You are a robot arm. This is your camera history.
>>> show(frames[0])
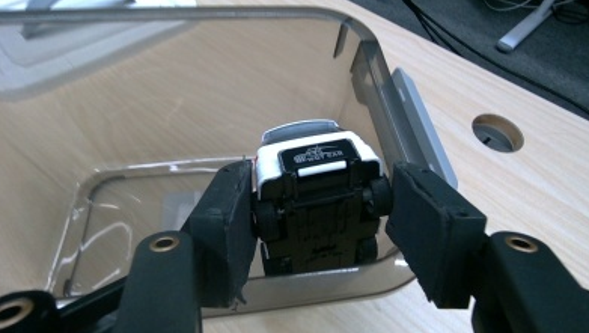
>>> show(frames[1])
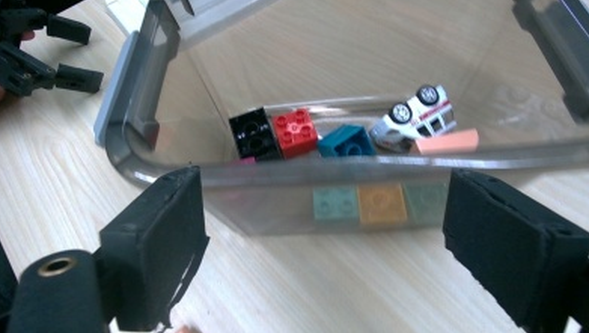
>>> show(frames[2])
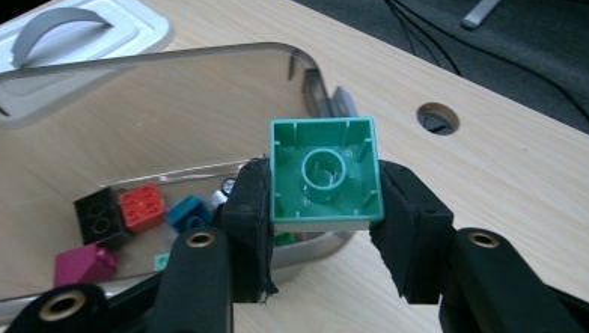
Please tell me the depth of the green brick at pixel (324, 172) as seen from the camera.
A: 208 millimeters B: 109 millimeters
B
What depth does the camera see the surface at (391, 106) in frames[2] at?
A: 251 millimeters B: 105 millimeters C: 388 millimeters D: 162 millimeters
C
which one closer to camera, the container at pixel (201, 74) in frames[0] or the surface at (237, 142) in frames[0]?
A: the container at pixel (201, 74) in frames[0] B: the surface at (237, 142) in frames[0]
A
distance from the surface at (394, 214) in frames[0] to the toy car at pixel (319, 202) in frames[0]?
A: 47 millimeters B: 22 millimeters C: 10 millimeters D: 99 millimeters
B
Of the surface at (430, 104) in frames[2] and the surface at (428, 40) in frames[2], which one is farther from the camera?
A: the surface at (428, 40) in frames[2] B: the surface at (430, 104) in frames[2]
A
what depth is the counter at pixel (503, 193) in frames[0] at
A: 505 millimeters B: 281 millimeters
B
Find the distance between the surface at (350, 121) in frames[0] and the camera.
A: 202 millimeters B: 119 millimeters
A
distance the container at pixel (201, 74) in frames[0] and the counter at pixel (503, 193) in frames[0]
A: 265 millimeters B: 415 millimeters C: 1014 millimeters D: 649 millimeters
A
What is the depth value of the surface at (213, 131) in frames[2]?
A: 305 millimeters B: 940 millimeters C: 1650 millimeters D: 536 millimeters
A
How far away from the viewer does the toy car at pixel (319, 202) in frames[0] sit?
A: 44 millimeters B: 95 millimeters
B
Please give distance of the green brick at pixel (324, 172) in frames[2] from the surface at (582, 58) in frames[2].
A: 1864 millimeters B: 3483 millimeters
A
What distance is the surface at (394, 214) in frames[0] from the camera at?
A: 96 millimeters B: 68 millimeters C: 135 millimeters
A
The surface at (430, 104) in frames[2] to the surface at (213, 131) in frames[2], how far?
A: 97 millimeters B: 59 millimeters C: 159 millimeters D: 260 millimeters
D
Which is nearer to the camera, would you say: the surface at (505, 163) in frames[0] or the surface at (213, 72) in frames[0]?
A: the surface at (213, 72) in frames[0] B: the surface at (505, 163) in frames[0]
A
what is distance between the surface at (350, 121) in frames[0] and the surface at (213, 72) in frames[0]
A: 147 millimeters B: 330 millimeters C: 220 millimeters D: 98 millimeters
D
